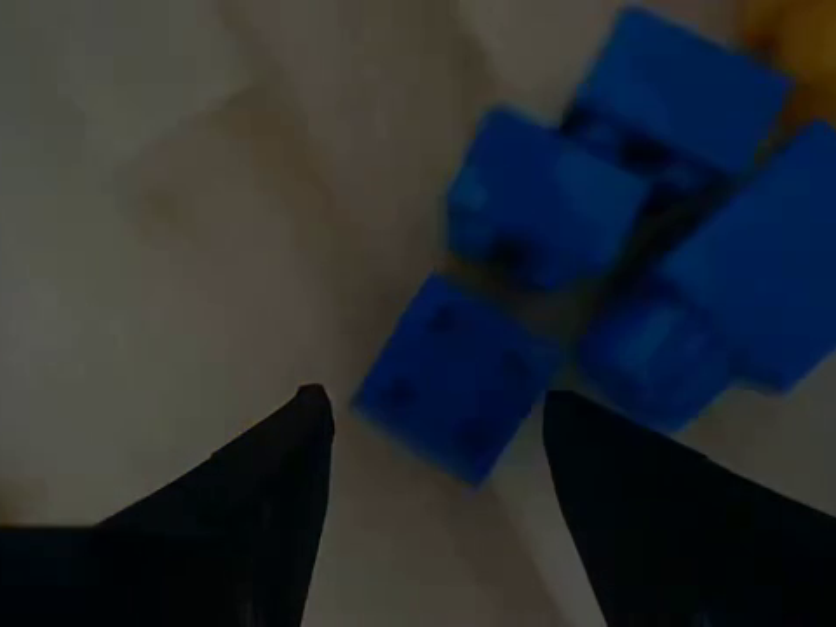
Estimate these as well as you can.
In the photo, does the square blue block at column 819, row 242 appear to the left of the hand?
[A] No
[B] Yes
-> A
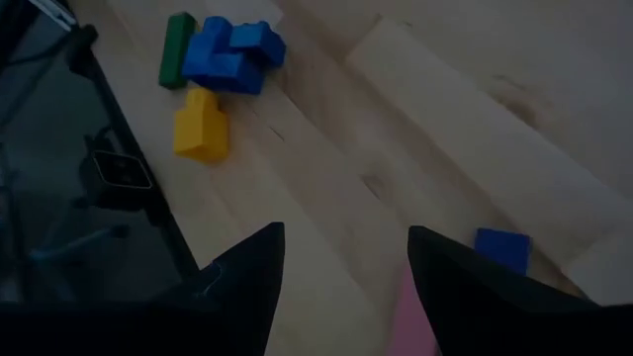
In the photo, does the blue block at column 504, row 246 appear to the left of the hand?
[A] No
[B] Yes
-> A
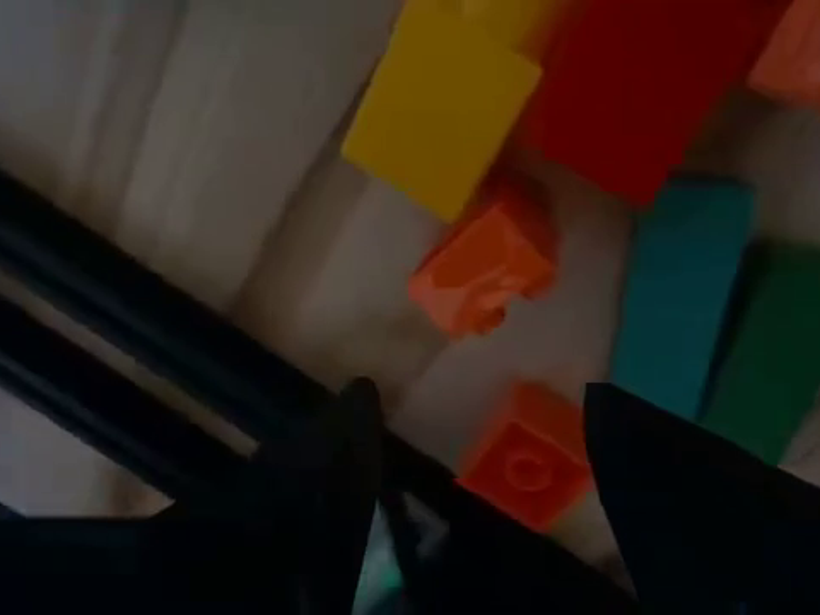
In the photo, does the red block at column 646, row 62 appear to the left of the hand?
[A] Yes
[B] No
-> B
